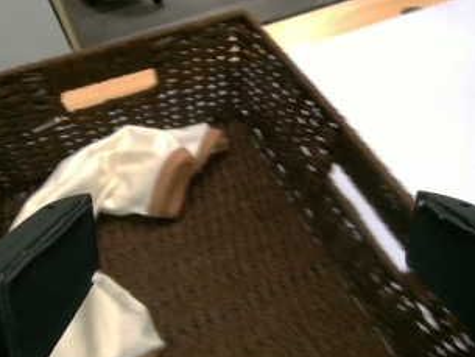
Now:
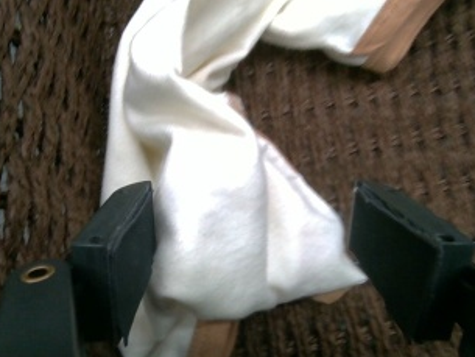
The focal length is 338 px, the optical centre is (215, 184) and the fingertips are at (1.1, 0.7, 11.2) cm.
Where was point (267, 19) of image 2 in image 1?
[100, 202]
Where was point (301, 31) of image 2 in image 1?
[119, 208]
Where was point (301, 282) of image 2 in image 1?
[119, 354]
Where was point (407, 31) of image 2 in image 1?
[174, 197]
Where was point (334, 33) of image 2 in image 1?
[135, 206]
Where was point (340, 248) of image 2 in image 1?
[145, 328]
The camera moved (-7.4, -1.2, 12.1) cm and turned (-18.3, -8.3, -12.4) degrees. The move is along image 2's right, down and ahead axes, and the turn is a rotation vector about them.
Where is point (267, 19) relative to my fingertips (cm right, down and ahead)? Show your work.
Same point in image 1: (100, 202)
Lens distortion: small
With the camera's turn undone = (100, 202) rotated by (18.3, 8.3, 12.4) degrees = (159, 73)
Disparity in x = 159 - 267 = -108 px
Pixels from centre = 159 - 215 = -56 px
Depth = (focal length * move right - pixels from centre * move ahead) / disparity = (338 * (-7.4) - (-56) * 12.1) / (-108) = (-2501.2 - (-677.6)) / (-108) = -1823.6 / (-108) = 16.9 cm
Right of the camera = (x - centre x) * depth / focal length = (267 - 215) * 16.9 / 338 = 2.6 cm
Down from the camera = (y - centre y) * depth / focal length = (19 - 184) * 16.9 / 338 = -8.2 cm
From the fingertips = (right, down, depth) - fingertips = (2.6, -8.2, 16.9) - (1.1, 0.7, 11.2) = (1.5, -8.9, 5.7) cm
Is that point where the fingertips would close? no
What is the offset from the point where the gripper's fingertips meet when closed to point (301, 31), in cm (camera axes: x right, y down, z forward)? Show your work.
Same point in image 1: (119, 208)
Lens distortion: small
With the camera's turn undone = (119, 208) rotated by (18.3, 8.3, 12.4) degrees = (177, 83)
Disparity in x = 177 - 301 = -124 px
Pixels from centre = 177 - 215 = -38 px
Depth = (focal length * move right - pixels from centre * move ahead) / disparity = (338 * (-7.4) - (-38) * 12.1) / (-124) = (-2501.2 - (-459.8)) / (-124) = -2041.4 / (-124) = 16.5 cm
Right of the camera = (x - centre x) * depth / focal length = (301 - 215) * 16.5 / 338 = 4.2 cm
Down from the camera = (y - centre y) * depth / focal length = (31 - 184) * 16.5 / 338 = -7.5 cm
From the fingertips = (right, down, depth) - fingertips = (4.2, -7.5, 16.5) - (1.1, 0.7, 11.2) = (3.1, -8.2, 5.3) cm
Is that point where the fingertips would close? no
